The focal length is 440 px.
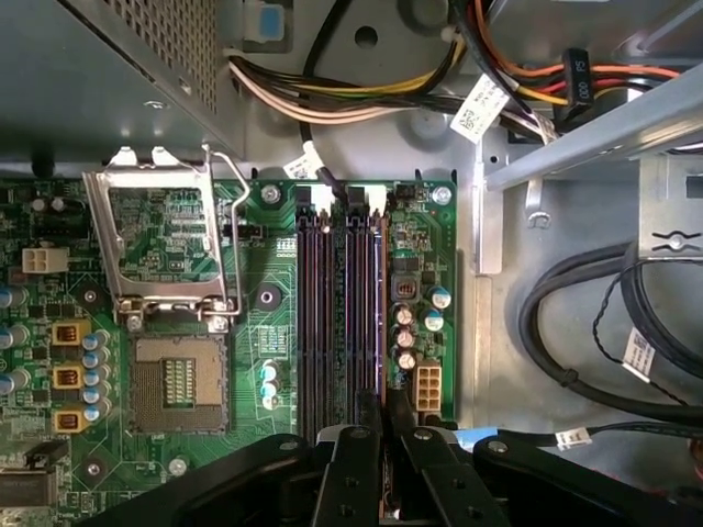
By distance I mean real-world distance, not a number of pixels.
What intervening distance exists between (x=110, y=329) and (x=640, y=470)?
0.251 meters

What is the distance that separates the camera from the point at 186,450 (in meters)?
0.187

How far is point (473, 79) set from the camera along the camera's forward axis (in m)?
0.186

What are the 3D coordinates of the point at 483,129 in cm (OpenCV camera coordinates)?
(4.9, -5.2, 16.1)

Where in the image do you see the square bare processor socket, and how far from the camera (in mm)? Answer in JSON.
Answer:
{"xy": [177, 379], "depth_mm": 185}

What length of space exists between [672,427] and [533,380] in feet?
0.179

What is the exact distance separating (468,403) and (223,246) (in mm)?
130

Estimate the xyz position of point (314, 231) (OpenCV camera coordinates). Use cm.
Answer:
(-1.5, -1.5, 17.5)

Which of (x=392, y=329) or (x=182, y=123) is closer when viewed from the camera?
(x=182, y=123)

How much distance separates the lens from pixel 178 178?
0.157 meters

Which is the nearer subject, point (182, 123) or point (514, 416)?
point (182, 123)

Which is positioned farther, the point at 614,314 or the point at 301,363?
the point at 614,314

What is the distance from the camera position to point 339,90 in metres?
0.181

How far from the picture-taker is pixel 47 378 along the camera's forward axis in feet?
0.605

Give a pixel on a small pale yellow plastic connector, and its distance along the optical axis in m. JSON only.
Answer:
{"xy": [425, 387], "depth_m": 0.177}

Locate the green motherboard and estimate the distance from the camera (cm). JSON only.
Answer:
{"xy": [436, 247], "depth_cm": 18.6}

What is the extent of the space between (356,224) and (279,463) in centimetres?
9.9

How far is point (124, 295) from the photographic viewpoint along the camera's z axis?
6.97 inches

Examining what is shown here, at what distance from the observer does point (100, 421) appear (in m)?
0.186

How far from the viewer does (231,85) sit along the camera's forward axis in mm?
170
